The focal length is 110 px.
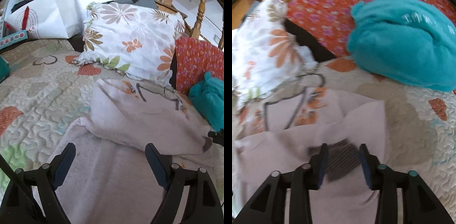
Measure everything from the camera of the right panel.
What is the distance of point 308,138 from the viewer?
17.3cm

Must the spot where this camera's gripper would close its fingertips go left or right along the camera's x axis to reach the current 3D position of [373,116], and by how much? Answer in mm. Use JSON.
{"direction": "right", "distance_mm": 49}

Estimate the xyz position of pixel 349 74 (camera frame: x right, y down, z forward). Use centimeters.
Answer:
(1.5, -9.9, 26.8)

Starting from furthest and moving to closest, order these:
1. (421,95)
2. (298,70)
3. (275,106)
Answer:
1. (298,70)
2. (275,106)
3. (421,95)

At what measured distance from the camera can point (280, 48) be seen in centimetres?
23.9

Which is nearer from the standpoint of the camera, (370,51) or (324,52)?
(370,51)

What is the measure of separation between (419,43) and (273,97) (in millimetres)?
428

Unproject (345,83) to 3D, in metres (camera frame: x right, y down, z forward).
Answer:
(0.002, -0.068, 0.251)

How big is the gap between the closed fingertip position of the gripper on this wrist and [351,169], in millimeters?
37

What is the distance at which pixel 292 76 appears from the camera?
311mm

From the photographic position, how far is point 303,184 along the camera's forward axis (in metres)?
0.055

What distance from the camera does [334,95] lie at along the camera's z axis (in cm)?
22.6

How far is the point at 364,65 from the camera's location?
0.846ft

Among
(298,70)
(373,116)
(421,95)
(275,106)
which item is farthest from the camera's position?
(298,70)

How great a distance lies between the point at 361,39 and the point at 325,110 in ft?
0.595

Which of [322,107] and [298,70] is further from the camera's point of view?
[298,70]

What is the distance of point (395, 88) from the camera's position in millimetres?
218

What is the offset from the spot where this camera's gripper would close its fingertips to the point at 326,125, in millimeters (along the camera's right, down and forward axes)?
(-31, -21, 52)

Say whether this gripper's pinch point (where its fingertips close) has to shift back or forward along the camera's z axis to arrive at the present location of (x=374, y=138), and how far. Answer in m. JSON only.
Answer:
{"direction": "forward", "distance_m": 0.026}

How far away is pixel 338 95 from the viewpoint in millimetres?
224

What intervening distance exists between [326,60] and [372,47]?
0.240 meters

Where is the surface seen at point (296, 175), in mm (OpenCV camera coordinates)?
(-35, 46, 62)

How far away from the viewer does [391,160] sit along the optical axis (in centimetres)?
14.7

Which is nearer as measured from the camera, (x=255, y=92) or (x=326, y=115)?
(x=326, y=115)

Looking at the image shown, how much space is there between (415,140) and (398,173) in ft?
0.399

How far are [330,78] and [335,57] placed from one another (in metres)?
0.175

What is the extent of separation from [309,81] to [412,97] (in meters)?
0.269
